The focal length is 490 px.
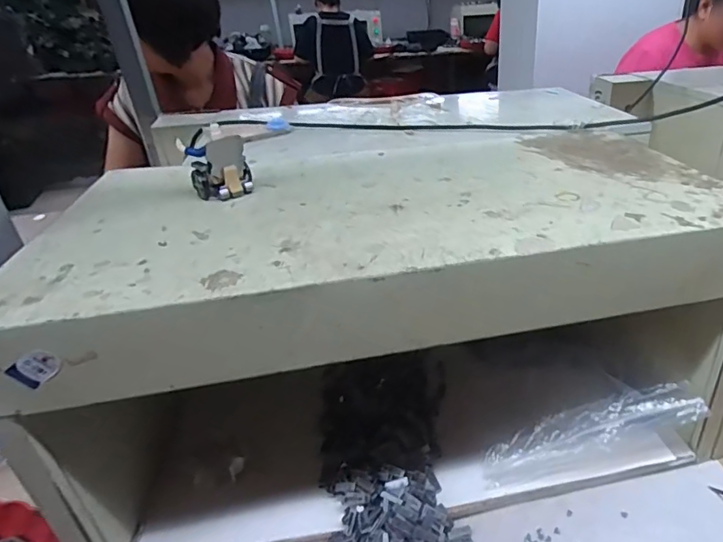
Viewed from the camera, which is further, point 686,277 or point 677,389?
point 677,389

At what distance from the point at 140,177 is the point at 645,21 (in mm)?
2035

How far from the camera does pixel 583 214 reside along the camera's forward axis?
1.218 ft

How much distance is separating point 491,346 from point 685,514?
263 millimetres

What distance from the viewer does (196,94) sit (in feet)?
3.888

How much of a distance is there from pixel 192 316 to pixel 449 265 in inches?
6.67

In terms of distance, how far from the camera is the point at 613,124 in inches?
22.91

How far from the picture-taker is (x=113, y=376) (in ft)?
1.142

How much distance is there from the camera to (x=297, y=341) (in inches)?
13.81

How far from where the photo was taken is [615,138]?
543mm

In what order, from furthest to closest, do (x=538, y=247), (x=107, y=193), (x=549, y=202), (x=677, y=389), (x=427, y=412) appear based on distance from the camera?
(x=427, y=412) → (x=107, y=193) → (x=677, y=389) → (x=549, y=202) → (x=538, y=247)

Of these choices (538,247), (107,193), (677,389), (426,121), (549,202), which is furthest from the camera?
(426,121)

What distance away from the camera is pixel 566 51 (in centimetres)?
186.7

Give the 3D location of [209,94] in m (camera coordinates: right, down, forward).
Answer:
(-0.341, -0.413, 1.194)

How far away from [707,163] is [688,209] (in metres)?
0.529

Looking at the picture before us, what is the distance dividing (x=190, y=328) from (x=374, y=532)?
252 millimetres

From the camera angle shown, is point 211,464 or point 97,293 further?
point 211,464

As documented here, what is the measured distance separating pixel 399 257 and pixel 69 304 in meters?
0.206

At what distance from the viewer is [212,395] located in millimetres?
565

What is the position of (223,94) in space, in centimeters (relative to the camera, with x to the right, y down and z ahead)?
(-31.2, -41.5, 120.0)

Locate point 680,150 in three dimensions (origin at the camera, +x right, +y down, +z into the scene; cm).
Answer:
(57.1, -21.6, 79.4)

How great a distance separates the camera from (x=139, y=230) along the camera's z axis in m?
0.420

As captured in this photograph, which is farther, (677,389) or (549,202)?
(677,389)
